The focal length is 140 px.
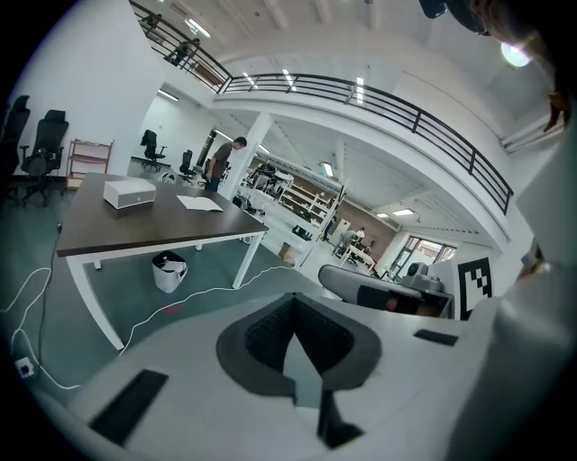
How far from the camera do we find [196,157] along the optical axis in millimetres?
4660

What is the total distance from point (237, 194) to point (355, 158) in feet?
9.97

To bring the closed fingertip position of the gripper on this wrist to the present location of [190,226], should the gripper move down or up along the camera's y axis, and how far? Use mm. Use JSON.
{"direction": "up", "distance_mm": 57}

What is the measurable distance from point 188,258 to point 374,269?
23.552 ft

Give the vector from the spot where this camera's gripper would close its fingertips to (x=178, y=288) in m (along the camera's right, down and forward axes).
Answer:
(-0.984, 0.484, 0.814)

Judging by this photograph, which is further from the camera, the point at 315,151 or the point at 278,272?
the point at 315,151

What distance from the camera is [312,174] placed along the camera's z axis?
2.17 meters

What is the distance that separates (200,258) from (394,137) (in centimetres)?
318.5

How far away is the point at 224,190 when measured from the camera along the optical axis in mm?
2839

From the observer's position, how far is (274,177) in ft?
7.71

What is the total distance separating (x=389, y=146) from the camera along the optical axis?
1.59m

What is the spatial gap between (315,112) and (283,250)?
2.65m

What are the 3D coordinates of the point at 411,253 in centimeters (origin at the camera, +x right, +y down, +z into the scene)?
(542.6, 117.7, 481.4)

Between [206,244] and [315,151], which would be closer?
[206,244]

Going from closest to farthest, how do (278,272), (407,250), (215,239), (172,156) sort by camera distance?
(215,239)
(278,272)
(172,156)
(407,250)

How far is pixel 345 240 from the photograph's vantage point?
5603mm

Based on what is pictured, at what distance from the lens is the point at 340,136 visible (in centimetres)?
201.9

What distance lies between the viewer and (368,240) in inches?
234.63

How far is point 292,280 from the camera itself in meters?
1.98

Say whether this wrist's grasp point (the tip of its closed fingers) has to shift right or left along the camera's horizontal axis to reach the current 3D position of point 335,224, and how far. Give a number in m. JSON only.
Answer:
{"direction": "right", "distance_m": 2.141}

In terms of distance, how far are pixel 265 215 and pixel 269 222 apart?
1.116 ft

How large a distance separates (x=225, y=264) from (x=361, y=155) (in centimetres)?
344.2

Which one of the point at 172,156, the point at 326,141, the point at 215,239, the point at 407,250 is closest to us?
the point at 215,239

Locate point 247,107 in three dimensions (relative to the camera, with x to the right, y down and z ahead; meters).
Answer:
(-1.012, -2.852, 2.519)

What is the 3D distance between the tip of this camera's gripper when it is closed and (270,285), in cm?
169.0

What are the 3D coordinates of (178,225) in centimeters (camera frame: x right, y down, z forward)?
(-53.2, -0.8, 53.8)

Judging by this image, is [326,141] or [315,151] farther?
[315,151]
